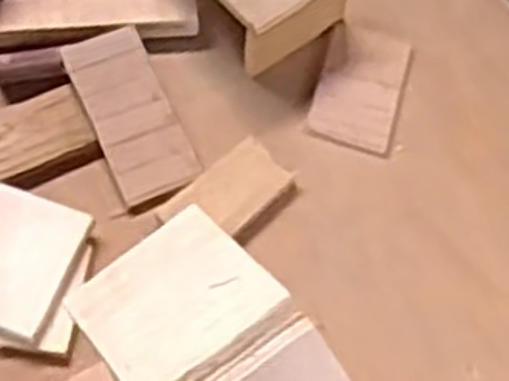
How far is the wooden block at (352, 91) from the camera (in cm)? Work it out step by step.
Edges: (378, 30), (344, 146)
Physical span ~ 8.6 cm
Apparent span = sqrt((378 - 344)**2 + (146 - 30)**2) = 121 px
Focal length ~ 1040 px
Distance from the camera = focal length * physical span / apparent span = 1040 * 8.6 / 121 = 73.9 cm
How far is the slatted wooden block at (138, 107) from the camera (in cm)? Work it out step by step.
Edges: (95, 36), (165, 197)
Physical span ~ 12.2 cm
Apparent span = sqrt((165 - 95)**2 + (197 - 36)**2) = 176 px
Distance from the camera = focal length * physical span / apparent span = 1040 * 12.2 / 176 = 72.1 cm
